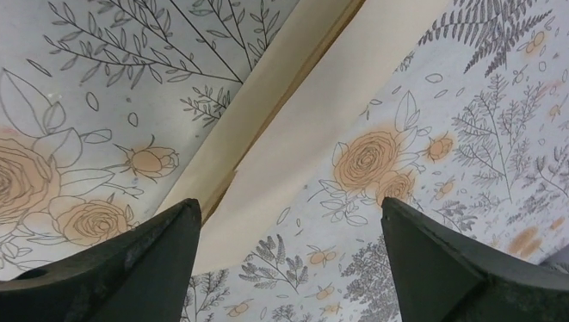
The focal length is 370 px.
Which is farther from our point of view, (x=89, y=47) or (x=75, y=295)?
(x=89, y=47)

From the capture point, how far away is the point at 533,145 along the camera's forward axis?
283mm

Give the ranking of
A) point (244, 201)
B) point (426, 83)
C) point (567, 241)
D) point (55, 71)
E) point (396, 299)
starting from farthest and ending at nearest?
point (567, 241) → point (396, 299) → point (426, 83) → point (244, 201) → point (55, 71)

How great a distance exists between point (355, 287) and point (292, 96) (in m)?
0.19

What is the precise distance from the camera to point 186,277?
0.430 ft

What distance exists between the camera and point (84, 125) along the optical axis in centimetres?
13.8

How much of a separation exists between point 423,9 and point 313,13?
5.7 cm

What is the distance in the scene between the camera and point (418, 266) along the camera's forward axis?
0.345ft

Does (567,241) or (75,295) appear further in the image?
(567,241)

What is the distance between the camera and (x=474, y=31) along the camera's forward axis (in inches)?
7.48

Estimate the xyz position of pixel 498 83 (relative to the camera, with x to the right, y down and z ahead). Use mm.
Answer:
(130, -47, 222)

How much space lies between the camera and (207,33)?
5.40 inches

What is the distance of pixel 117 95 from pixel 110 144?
2.1 cm

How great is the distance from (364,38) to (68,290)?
0.15 meters

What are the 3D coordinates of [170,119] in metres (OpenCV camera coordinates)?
(-0.046, -0.017, 0.151)

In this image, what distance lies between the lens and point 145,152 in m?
0.15

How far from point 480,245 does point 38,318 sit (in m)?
0.10

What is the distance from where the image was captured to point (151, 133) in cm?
15.1

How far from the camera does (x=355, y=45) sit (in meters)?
0.17

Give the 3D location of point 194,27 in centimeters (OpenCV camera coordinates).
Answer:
(-3.2, -4.8, 13.4)

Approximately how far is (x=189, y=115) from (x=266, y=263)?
11.4 cm

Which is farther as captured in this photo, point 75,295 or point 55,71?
point 55,71

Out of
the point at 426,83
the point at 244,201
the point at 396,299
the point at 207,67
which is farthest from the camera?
the point at 396,299
